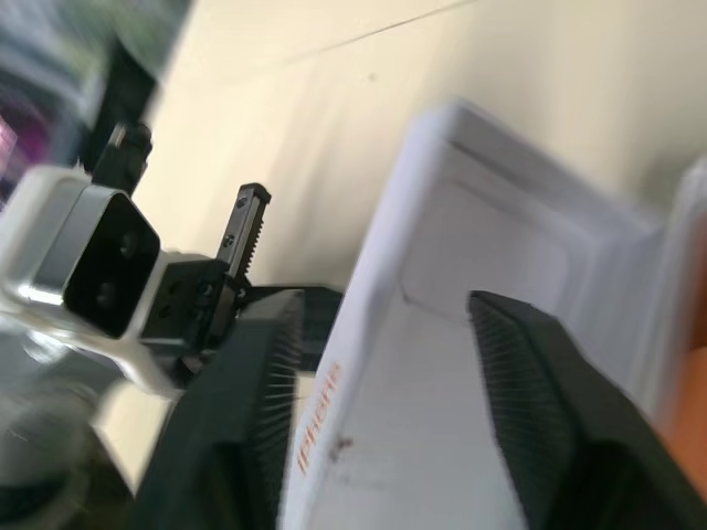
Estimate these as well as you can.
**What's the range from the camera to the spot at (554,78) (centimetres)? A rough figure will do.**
about 20 cm

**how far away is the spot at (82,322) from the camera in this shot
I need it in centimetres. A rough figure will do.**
about 14 cm

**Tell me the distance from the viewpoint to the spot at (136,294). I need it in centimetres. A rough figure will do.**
about 16 cm

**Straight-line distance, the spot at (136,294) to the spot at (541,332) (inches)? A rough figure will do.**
about 5 in

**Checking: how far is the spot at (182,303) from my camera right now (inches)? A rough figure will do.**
about 7 in

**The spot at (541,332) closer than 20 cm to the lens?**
yes

